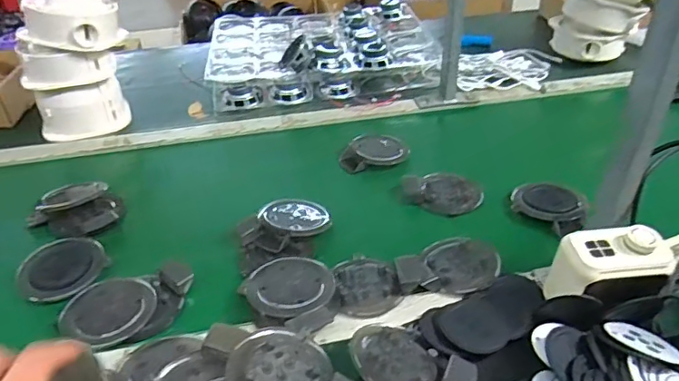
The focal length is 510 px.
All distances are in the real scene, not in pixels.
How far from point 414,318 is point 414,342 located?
4.3 cm

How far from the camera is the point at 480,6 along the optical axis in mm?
2213

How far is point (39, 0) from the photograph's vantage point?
0.742 metres

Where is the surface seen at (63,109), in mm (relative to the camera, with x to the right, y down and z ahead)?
(-434, -128, 804)

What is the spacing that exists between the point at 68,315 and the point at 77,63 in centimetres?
42.7

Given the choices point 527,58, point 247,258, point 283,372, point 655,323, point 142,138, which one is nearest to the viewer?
point 283,372

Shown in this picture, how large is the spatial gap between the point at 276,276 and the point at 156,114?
0.500 metres

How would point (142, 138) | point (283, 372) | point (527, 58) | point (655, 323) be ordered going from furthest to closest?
point (527, 58) > point (142, 138) > point (655, 323) > point (283, 372)

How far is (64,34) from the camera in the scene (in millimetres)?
734

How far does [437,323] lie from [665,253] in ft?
0.678

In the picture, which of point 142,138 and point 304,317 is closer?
point 304,317

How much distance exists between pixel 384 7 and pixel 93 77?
2.099 ft

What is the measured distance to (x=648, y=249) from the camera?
44.1 cm

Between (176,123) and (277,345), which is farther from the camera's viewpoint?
(176,123)

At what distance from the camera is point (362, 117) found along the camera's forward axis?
33.09 inches

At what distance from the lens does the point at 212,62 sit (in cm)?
95.6

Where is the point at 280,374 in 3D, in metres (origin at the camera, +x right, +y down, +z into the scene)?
(-0.048, 0.149, 0.415)

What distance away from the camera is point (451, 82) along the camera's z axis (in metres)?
0.870

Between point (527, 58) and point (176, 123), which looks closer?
point (176, 123)

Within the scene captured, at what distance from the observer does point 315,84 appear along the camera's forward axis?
0.922 metres

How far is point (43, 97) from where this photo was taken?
80.2 cm

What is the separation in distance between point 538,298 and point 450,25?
0.482 meters

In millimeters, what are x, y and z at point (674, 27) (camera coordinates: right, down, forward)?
(255, -124, 389)
